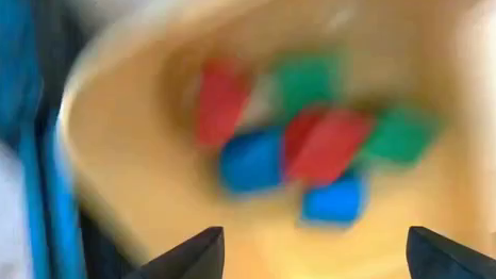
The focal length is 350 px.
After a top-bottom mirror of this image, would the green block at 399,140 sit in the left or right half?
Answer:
right
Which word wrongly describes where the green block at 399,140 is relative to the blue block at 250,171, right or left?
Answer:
left
